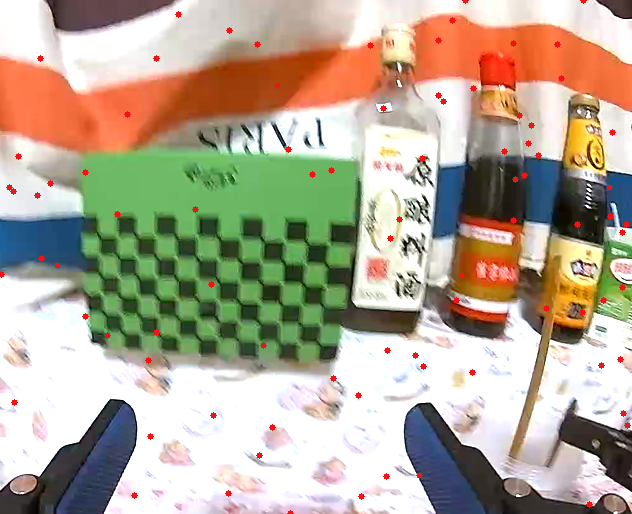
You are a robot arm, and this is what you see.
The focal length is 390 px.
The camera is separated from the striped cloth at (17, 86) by 221 millimetres.
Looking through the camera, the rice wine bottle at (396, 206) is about 290 millimetres away.
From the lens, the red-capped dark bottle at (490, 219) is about 307 millimetres away.
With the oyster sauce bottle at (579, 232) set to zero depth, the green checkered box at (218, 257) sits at -77 millimetres.
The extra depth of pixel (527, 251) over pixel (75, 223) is 62 millimetres.
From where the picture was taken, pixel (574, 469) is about 314 millimetres away.
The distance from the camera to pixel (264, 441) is 281 millimetres.
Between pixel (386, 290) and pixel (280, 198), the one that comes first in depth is pixel (280, 198).
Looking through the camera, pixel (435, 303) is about 362 millimetres away.
